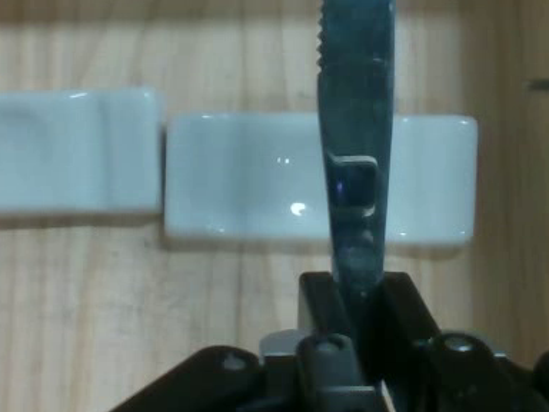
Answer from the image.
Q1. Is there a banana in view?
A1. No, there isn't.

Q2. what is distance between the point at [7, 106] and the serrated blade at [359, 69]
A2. 18cm

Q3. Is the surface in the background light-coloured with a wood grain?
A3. Yes, it is.

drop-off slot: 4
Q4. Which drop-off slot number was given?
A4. Slot 4.

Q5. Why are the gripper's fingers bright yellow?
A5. The gripper's fingers aren't yellow; they are black.

